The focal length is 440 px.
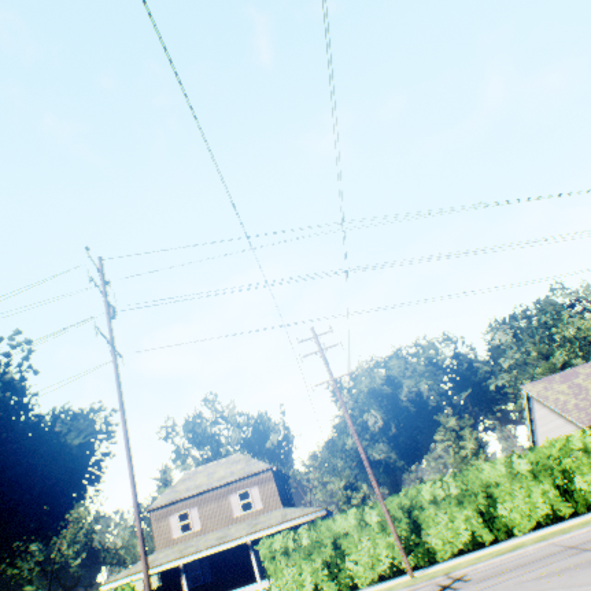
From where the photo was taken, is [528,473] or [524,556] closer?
[524,556]

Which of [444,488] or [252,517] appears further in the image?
[252,517]

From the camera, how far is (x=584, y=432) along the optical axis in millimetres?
22226

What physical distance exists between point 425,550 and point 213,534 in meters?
17.8

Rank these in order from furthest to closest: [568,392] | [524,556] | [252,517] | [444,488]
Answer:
[568,392], [252,517], [444,488], [524,556]

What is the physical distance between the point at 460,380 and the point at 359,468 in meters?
26.3

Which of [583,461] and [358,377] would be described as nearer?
[583,461]

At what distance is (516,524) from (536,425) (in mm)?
20919

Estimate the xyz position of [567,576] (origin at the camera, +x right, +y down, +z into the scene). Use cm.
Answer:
(700, 740, 1231)

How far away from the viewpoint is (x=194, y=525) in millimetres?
33135

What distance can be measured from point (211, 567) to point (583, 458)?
25.2 metres

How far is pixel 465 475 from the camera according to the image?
21921mm

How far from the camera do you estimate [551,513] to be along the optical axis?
2107 cm

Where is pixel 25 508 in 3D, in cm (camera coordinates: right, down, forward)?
(-3091, 2432, 4702)

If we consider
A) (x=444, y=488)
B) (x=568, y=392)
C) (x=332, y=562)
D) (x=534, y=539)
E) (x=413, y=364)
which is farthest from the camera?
(x=413, y=364)

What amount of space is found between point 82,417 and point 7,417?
825 cm

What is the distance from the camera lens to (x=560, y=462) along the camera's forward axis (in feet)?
72.2

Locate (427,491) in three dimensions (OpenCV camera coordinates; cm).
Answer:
(602, 928, 2141)

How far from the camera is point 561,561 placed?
1414 centimetres

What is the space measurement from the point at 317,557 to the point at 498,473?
9.31 m

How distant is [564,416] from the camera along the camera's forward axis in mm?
34422

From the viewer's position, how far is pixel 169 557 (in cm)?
3020

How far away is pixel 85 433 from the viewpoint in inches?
1823
